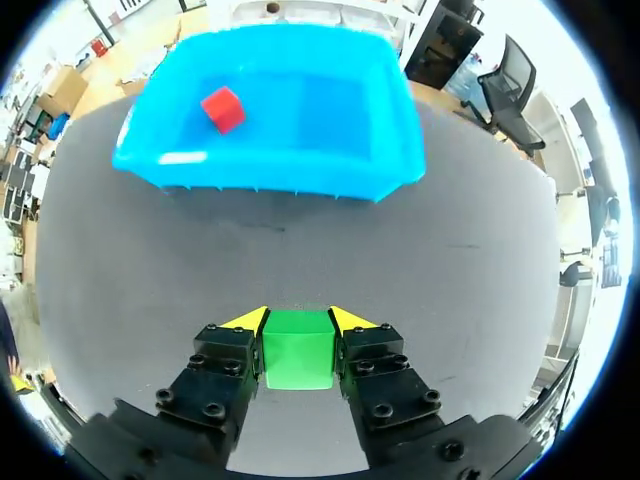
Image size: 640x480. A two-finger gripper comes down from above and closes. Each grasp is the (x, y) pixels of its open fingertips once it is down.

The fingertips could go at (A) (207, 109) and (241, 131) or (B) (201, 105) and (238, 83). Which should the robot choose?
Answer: A

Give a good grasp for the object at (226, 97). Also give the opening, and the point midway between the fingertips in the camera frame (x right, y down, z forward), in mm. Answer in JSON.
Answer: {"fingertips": [[204, 133], [247, 102]], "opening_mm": 54, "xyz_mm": [-82, -116, 176]}

